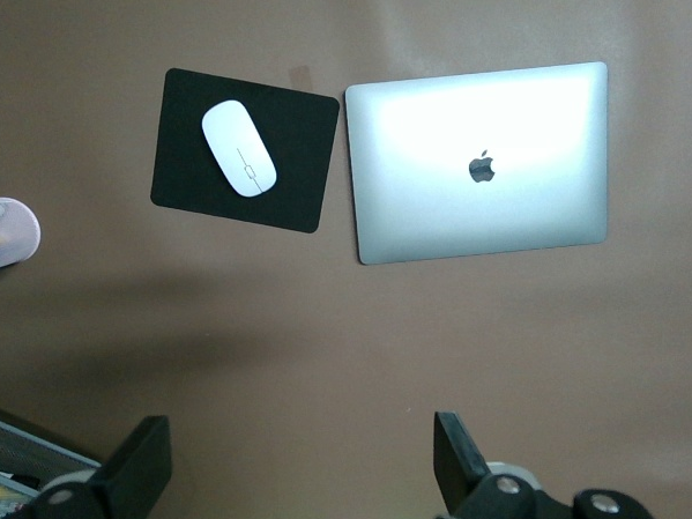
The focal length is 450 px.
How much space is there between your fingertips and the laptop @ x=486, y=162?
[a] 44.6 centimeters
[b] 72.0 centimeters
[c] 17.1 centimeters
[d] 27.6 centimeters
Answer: a
